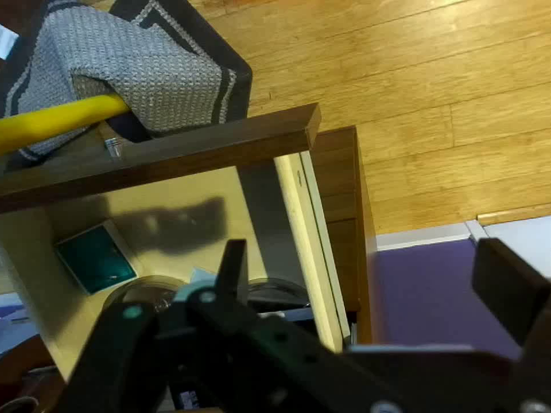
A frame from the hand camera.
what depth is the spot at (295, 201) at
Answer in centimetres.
34.2

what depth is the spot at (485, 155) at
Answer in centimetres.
131.7

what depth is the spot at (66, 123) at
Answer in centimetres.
107.7

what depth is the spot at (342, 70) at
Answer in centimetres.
129.8

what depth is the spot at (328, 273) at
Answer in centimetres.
38.8

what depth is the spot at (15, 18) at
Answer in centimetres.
138.9

